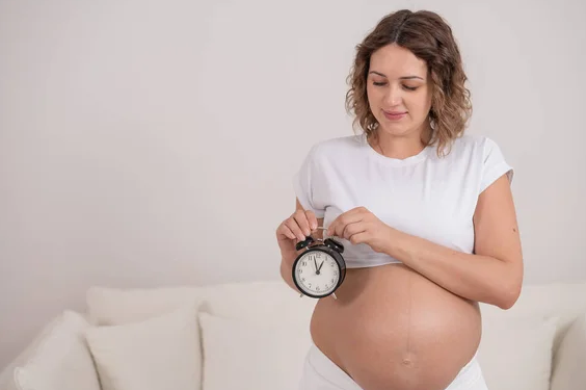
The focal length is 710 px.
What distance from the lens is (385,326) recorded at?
1694mm

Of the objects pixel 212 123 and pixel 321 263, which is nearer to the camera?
pixel 321 263

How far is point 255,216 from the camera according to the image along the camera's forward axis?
3279mm

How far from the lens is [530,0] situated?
3.09m

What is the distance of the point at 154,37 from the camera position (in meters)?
3.13

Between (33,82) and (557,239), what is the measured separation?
2486mm

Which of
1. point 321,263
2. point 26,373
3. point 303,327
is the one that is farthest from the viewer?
point 303,327

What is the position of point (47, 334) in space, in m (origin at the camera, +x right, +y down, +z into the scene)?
(-0.94, 0.53, 2.72)

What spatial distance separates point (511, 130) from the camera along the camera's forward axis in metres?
3.17

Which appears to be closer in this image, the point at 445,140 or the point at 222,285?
the point at 445,140

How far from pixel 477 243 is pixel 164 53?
189 cm

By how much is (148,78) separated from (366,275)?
1.76m

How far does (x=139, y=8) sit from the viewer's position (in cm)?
312

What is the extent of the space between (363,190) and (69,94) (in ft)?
6.10

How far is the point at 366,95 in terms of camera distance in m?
1.89

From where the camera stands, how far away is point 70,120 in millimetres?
3178

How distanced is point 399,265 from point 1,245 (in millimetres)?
2244

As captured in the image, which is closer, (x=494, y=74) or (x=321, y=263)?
(x=321, y=263)

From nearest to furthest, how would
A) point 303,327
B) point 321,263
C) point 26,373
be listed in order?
point 321,263 < point 26,373 < point 303,327

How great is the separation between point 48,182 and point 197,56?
0.89m

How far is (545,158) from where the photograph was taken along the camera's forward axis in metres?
3.20

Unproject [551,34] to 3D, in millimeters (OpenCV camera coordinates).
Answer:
(1132, -701, 3109)

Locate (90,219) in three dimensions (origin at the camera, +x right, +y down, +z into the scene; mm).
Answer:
(-931, 115, 3271)
